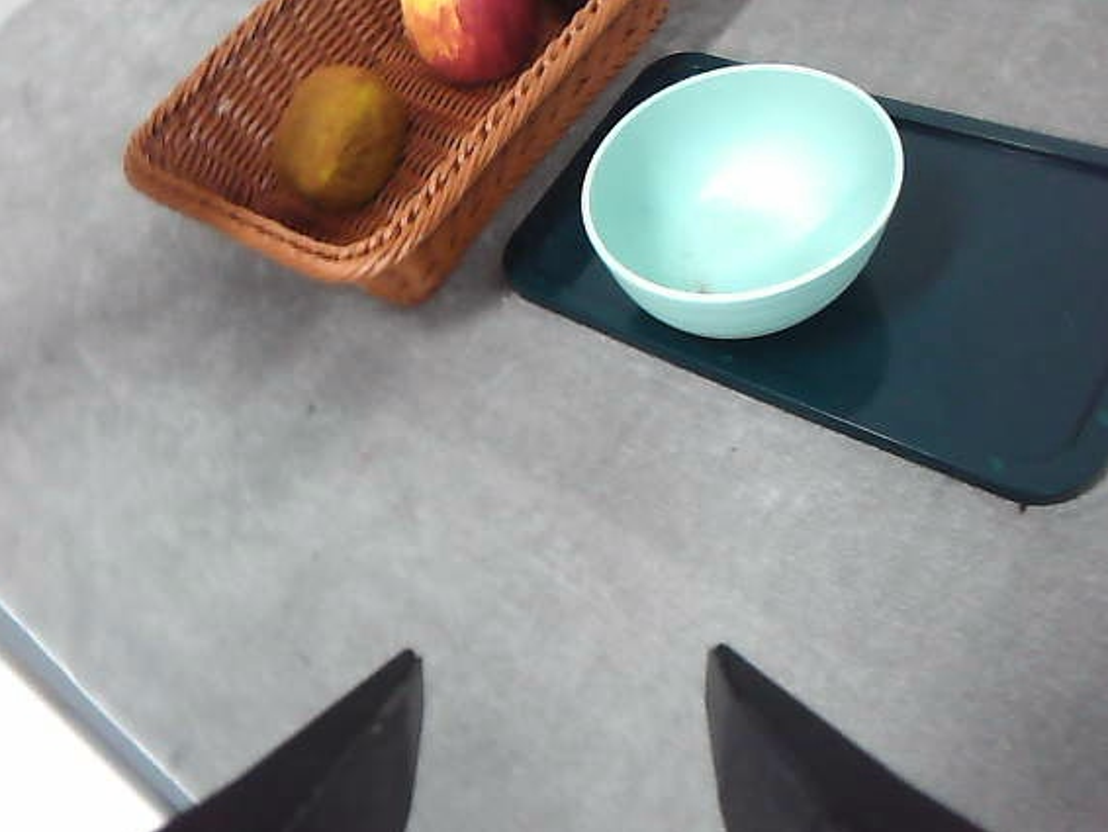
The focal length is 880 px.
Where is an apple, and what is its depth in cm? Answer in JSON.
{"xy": [472, 28], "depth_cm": 43.2}
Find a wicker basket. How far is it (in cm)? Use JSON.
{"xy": [388, 233], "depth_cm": 36.6}
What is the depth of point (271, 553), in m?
0.38
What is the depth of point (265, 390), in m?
0.43
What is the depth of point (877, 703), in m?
0.29
